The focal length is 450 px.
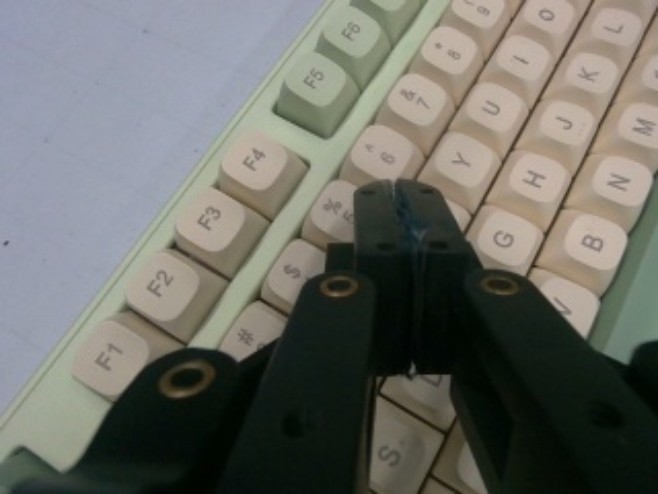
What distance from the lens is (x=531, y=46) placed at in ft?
0.406

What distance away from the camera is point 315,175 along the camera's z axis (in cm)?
12.2

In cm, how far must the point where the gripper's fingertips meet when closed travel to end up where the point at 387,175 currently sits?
1.5

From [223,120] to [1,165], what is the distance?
86mm

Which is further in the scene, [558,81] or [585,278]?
[558,81]

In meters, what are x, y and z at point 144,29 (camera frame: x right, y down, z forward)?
(-0.077, -0.092, 0.195)

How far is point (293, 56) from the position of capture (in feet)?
0.434

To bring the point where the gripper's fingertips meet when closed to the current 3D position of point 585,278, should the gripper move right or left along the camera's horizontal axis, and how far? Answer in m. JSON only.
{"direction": "right", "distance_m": 0.046}

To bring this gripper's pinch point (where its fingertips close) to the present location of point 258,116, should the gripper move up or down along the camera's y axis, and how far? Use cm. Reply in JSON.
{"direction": "up", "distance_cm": 3.3}

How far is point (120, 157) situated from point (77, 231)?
0.102 ft

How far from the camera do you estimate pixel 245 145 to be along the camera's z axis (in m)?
0.118

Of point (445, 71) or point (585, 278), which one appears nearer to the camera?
point (585, 278)

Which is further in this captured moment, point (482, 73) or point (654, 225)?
point (482, 73)

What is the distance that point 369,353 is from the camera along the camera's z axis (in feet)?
0.205

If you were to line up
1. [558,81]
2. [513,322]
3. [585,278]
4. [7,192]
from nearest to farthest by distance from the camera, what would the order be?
[513,322], [585,278], [558,81], [7,192]

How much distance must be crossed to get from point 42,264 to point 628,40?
200mm

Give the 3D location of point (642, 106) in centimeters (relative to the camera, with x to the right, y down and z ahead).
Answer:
(8.5, -3.8, 11.3)

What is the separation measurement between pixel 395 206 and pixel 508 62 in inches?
2.47

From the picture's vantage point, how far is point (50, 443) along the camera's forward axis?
109mm

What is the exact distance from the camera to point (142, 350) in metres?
0.105

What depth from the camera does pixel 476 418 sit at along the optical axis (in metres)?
0.073

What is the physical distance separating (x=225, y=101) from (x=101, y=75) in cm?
5.6

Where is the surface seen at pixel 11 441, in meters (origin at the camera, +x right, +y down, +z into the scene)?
(-0.073, 0.045, 0.110)

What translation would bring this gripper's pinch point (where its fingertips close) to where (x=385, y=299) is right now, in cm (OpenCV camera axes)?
(-0.4, 1.4, -2.4)

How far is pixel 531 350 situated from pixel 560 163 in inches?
2.83

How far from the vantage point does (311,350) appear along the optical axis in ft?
0.207

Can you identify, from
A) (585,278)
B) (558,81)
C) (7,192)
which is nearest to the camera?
(585,278)
